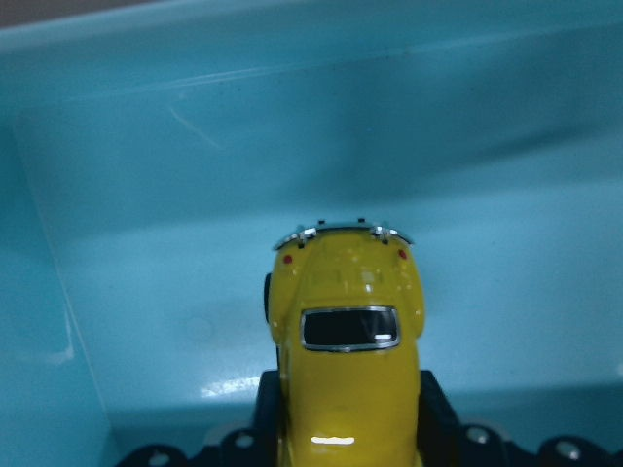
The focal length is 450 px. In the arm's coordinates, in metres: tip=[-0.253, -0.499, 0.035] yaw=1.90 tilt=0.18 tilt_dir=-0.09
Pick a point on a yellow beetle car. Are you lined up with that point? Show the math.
Yellow beetle car: at (345, 297)
Spot straight below the gripper: (347, 323)
Error right in the picture ≈ -0.001 m
Error up in the picture ≈ 0.048 m
Picture right, in the arm's axes = (cos(yaw), sin(yaw)) = (cos(1.90), sin(1.90)) = (-0.323, 0.946)
Picture up, in the arm's axes = (-sin(yaw), cos(yaw)) = (-0.946, -0.323)
Move = error right × picture right + error up × picture up = -0.001 × (-0.323, 0.946) + 0.048 × (-0.946, -0.323) = (-0.045, -0.016) m
New position = tip + move = (-0.253, -0.499) + (-0.045, -0.016) = (-0.298, -0.515) m
Distance to move = √((-0.045)² + (-0.016)²) = 0.048 m
Lined up (within 0.02 m)? 0.048 ≥ 0.02, so no
